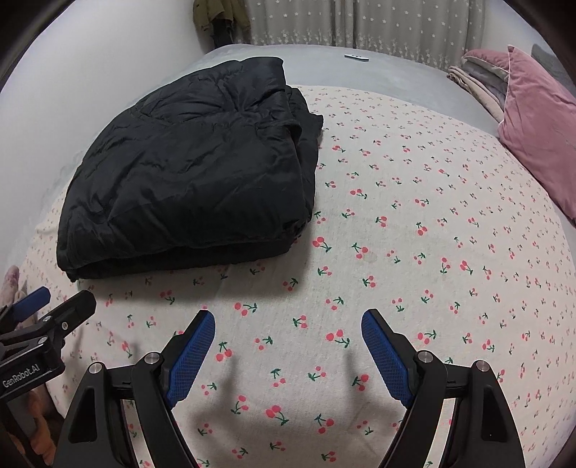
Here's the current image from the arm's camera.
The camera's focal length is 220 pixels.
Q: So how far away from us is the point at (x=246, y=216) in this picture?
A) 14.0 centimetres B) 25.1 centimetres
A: A
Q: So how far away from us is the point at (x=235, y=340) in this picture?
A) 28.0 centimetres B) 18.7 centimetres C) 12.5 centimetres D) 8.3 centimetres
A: B
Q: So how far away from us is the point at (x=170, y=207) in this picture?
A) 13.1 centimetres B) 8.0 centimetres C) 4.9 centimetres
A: A
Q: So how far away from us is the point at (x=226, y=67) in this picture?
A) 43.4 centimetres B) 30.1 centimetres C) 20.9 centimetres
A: C
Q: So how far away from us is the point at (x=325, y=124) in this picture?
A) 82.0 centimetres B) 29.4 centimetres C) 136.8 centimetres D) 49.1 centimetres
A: B
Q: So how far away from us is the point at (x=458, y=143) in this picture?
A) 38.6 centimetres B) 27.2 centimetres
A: B
